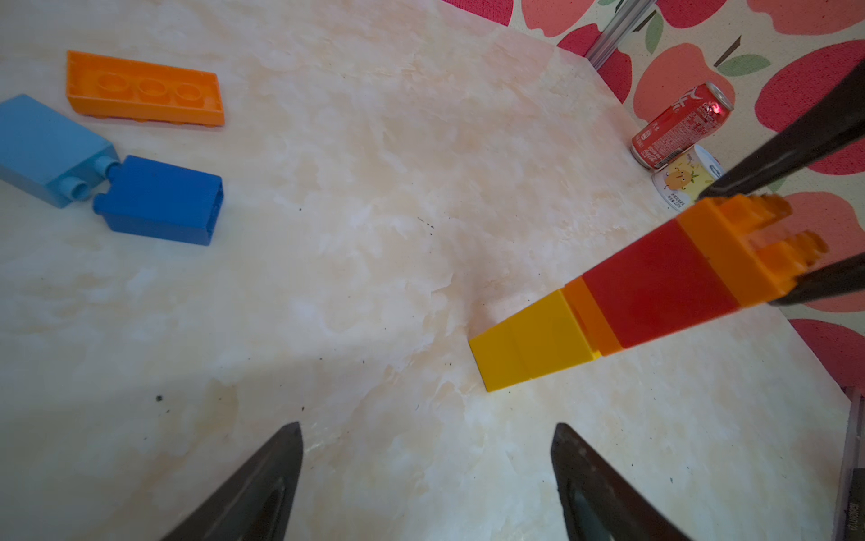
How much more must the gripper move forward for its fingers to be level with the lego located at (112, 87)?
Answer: 12.0 centimetres forward.
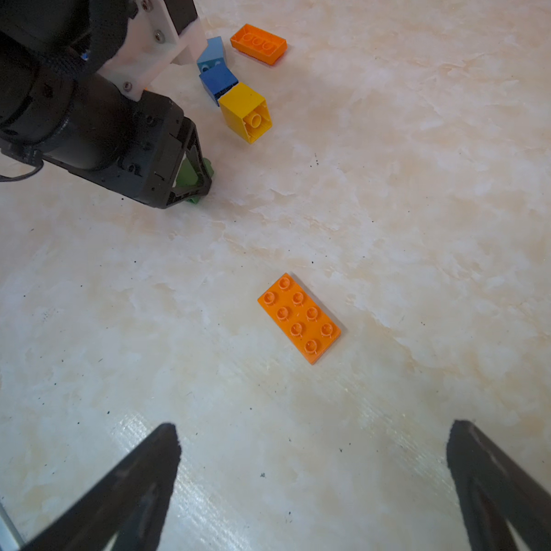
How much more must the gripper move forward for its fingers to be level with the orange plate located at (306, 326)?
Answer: 12.8 centimetres forward.
